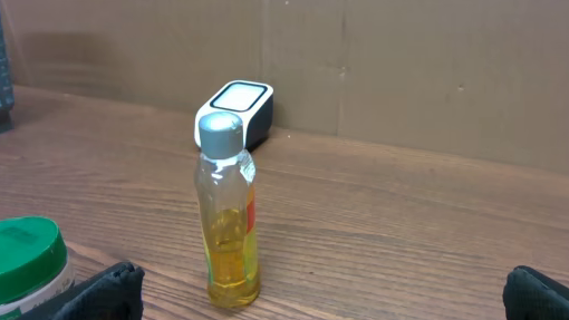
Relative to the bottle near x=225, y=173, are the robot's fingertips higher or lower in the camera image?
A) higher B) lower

B

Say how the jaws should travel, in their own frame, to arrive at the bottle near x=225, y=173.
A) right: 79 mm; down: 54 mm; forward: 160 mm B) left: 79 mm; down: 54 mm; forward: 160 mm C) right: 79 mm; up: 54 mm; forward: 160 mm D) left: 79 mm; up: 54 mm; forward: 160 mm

B

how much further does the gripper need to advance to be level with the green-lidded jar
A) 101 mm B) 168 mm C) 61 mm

A

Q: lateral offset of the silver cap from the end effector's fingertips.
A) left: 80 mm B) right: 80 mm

A

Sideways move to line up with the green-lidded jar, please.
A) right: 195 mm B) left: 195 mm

B

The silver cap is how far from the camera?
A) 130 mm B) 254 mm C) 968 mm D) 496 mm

B

